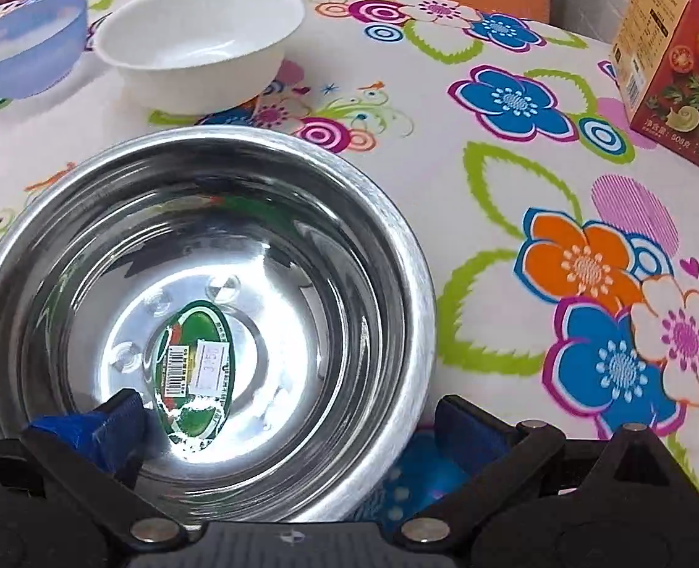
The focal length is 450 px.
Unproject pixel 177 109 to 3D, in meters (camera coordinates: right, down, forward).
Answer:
(-0.086, -0.090, 0.213)

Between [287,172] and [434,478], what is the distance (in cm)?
11.2

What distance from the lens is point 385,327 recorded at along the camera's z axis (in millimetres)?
129

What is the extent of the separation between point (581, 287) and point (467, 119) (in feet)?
0.380

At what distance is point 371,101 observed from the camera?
24.8 centimetres

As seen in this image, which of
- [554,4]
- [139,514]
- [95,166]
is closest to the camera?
[139,514]

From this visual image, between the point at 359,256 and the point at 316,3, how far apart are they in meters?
0.279

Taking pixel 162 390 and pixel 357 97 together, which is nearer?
pixel 162 390

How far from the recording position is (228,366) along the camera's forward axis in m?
0.142

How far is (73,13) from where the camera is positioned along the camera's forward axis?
0.794 feet

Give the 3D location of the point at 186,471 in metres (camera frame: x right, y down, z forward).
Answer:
(-0.048, 0.057, 0.125)

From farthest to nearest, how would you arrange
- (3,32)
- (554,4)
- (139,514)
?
1. (554,4)
2. (3,32)
3. (139,514)

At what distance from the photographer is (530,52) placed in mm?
310

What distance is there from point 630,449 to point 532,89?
0.876ft

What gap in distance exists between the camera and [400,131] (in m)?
0.235

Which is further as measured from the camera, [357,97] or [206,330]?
[357,97]

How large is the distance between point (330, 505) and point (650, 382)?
15.8 cm

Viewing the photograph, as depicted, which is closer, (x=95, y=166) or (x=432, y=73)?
(x=95, y=166)

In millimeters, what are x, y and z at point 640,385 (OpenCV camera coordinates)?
(129, 44, 170)

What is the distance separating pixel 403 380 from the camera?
0.111m

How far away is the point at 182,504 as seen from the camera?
0.117 meters

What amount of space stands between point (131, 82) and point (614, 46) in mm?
385

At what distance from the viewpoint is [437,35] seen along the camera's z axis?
0.304 meters
